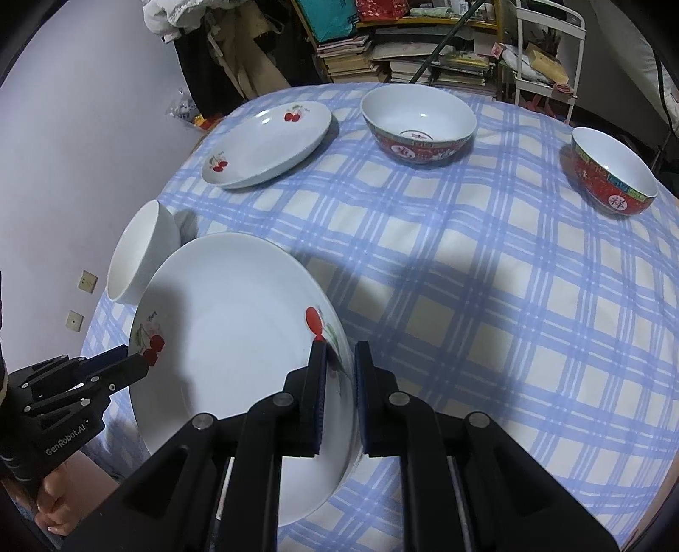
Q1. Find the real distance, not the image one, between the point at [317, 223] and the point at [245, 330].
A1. The 3D distance between the point at [317, 223] and the point at [245, 330] comes to 11.9 centimetres.

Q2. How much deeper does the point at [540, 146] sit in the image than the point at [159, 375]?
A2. Seen from the camera, the point at [540, 146] lies further off than the point at [159, 375] by about 2.9 centimetres.

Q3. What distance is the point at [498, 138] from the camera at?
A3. From the lens, the point at [498, 138] is about 21.8 centimetres away.

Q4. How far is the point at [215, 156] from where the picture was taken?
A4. The point at [215, 156] sits 32.3 centimetres from the camera.

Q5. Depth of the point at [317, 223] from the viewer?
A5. The scene depth at the point at [317, 223] is 23.5 centimetres.

